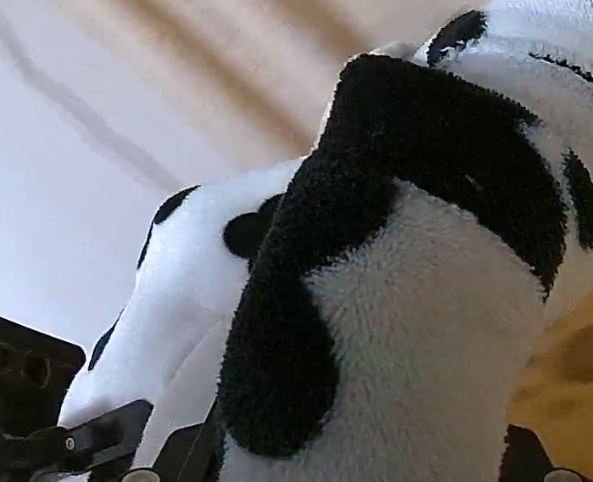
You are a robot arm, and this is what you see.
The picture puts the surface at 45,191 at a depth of 1.073 metres.
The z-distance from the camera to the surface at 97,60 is 1.049 metres.
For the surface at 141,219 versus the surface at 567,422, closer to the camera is the surface at 567,422.
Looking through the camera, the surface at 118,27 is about 0.833 metres away.
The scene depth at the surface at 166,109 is 1.101 metres.
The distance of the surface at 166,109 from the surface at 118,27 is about 0.283 metres.
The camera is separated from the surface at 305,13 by 0.608 metres.
